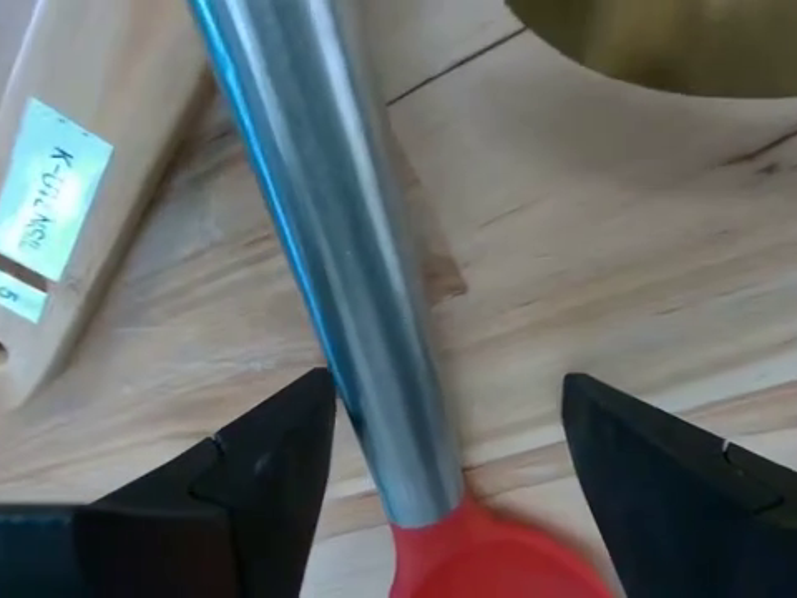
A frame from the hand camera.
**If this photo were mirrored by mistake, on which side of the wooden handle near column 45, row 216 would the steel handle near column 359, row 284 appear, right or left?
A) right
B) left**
B

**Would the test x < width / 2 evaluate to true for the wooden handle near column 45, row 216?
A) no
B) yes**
B

